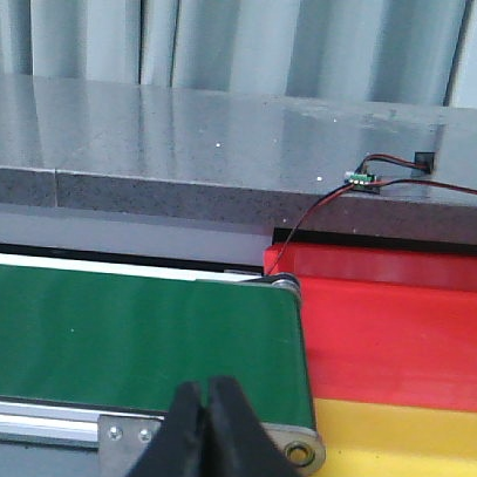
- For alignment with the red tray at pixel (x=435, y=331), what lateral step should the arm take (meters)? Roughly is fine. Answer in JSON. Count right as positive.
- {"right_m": 0.20}
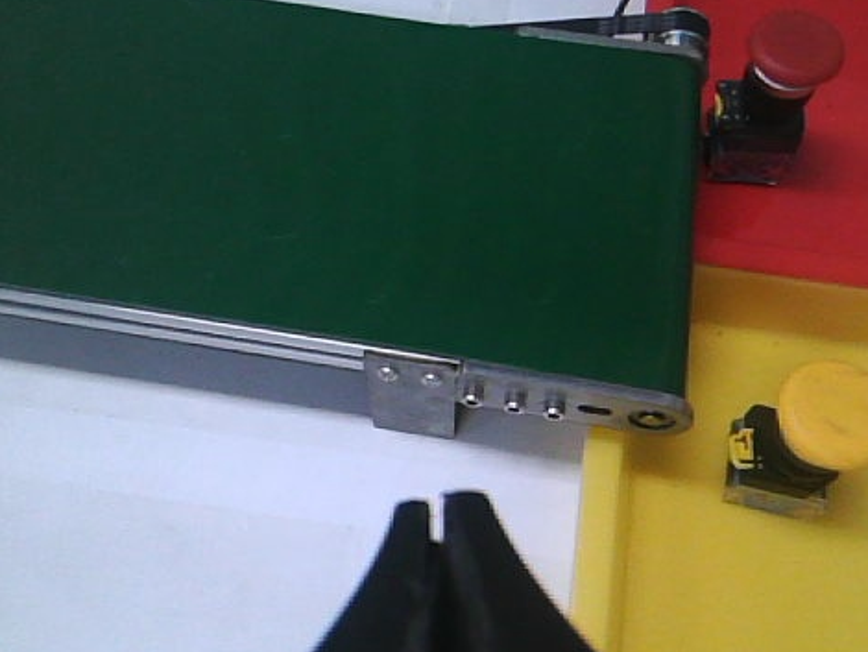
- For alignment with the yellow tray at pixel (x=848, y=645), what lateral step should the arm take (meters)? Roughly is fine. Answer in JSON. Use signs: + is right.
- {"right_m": 0.15}
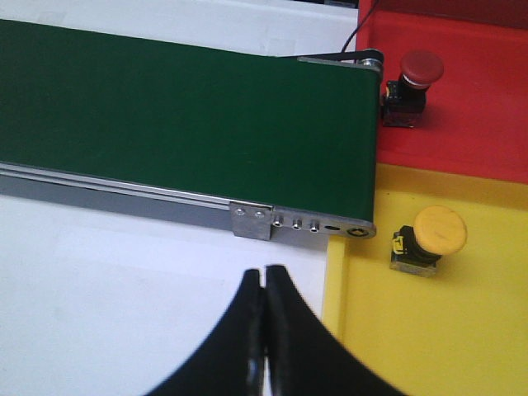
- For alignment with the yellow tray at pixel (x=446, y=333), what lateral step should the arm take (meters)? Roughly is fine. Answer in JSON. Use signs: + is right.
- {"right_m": 0.15}
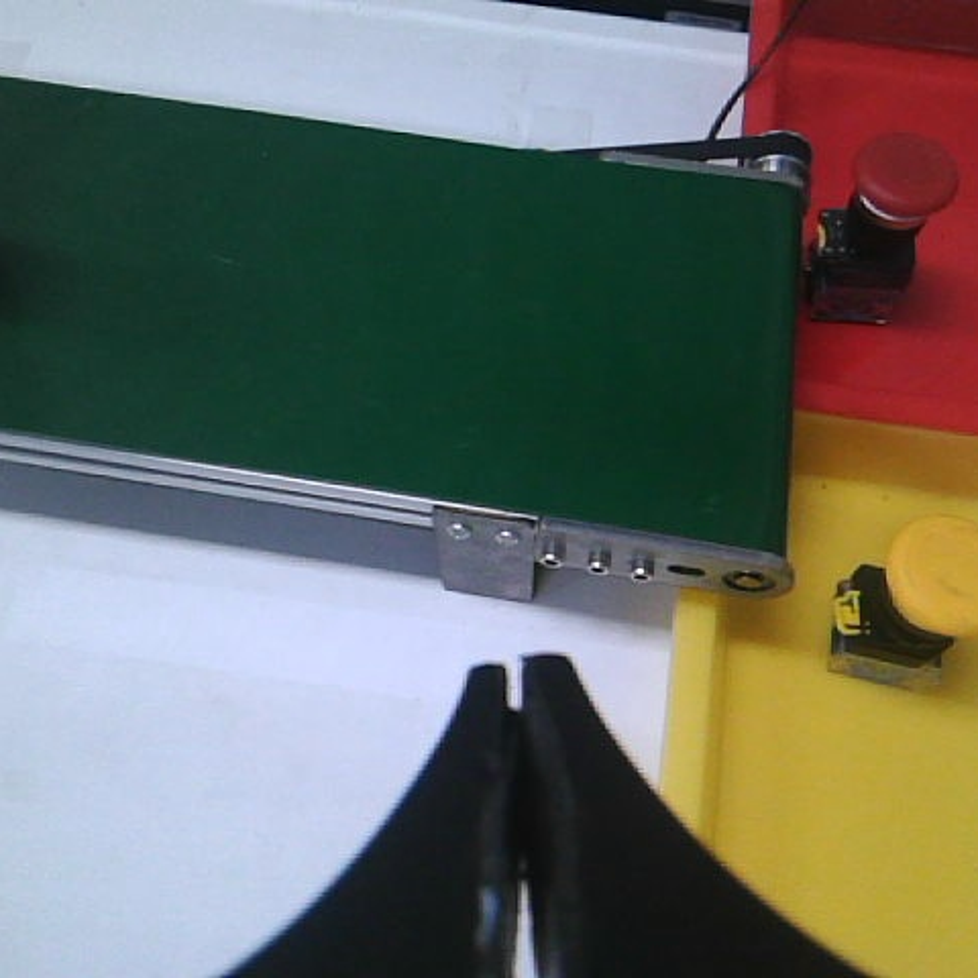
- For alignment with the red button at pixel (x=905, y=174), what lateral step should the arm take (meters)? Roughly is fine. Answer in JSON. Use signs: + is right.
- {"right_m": 0.14}
